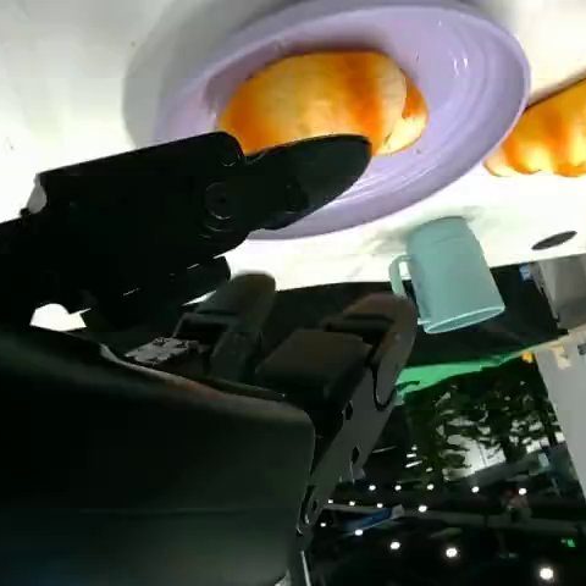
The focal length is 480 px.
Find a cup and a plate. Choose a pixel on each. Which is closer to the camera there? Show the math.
Cup: pixel (458, 296), depth ~ 42.7 cm
Plate: pixel (465, 64), depth ~ 23.2 cm
Comparison: 23.2 < 42.7
Closer: plate
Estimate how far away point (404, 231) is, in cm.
46.1
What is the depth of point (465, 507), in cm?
414.5
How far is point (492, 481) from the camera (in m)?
4.115
